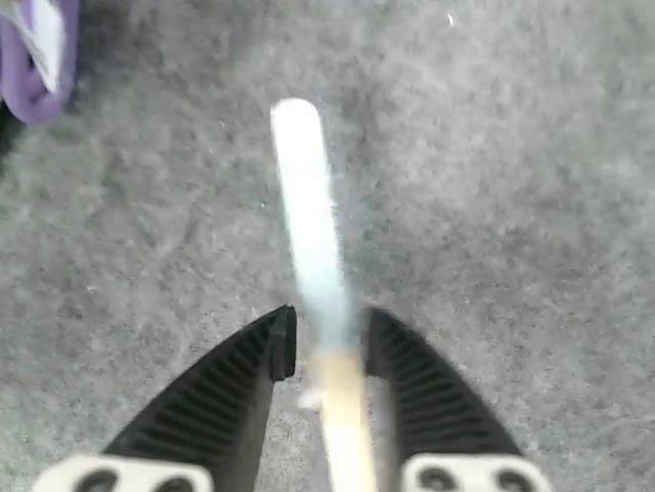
Prompt: Say the depth of the spot at [441, 31]. Use centimeters. Leave out the unit.
Response: 14.2

Prompt: Work out how far the spot at [95, 282] is from the camera's viewpoint. Use centimeters. Leave out the unit.
Response: 15.7

Prompt: Next, the distance between the spot at [546, 138] and the spot at [441, 31]. Use centimeters. Leave out the unit.
Response: 4.7

Prompt: For this image, determine the depth of the spot at [220, 252]. Use centimeters. Leave out the unit.
Response: 15.5

